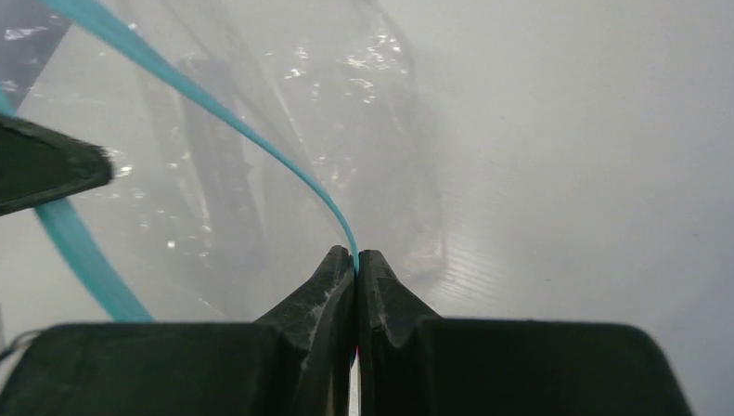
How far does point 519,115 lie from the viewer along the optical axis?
360 millimetres

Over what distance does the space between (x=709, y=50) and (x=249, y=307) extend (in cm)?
45.1

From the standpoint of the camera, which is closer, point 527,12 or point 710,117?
point 710,117

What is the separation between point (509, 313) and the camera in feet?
1.044

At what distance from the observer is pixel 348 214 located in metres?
0.364

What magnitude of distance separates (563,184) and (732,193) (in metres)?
0.122

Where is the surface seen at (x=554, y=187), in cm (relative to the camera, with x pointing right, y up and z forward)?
(15.8, 1.8, 33.8)

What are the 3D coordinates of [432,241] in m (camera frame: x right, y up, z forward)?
(0.056, -0.029, 0.344)

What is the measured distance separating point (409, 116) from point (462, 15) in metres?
0.120

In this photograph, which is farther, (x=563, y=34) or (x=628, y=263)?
(x=563, y=34)

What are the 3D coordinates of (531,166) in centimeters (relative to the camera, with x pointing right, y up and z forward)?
(14.2, 3.6, 34.6)

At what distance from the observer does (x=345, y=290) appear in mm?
106

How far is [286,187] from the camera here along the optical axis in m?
0.361

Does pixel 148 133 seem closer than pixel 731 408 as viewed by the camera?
No

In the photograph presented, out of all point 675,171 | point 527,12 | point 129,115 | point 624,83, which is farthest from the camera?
point 129,115

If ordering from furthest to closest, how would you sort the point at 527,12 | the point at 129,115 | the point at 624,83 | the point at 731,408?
the point at 129,115
the point at 527,12
the point at 624,83
the point at 731,408

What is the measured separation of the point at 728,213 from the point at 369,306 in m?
0.354

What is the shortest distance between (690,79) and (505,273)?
23.0 cm

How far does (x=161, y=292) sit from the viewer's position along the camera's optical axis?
35.3 centimetres

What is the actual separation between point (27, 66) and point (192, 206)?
0.304 metres

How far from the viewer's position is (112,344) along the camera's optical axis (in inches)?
1.28

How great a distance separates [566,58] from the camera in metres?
0.366

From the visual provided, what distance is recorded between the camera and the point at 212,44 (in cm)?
42.6
